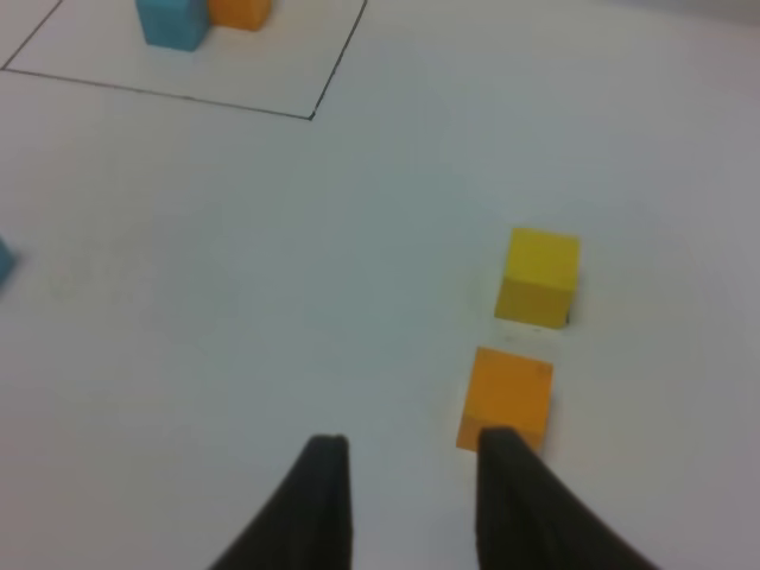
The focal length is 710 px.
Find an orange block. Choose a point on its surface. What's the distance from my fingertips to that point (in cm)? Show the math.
Where the fingertips would meet: pixel (405, 473), depth: about 12.0 cm
Orange block: pixel (511, 386), depth: about 36.3 cm
Forward = object depth - fingertip depth = 36.3 - 12.0 = 24.3 cm
Right of the fingertips: about 6.3 cm
Down from the fingertips: about 1.8 cm
Distance = sqrt(forward^2 + right^2 + down^2) = sqrt(24.3^2 + 6.3^2 + 1.8^2) = 25.2 cm
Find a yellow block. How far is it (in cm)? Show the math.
Position in the image: (539, 284)
Edges: (531, 324), (548, 233)
Span in the image = sqrt((548 - 531)^2 + (324 - 233)^2) = 93 px
Real span: about 5.5 cm
Depth = focal length * real span / span in the image = 710 * 5.5 / 93 = 42.0 cm
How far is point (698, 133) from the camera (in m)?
0.548
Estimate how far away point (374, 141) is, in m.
0.541
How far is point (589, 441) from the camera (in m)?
0.383
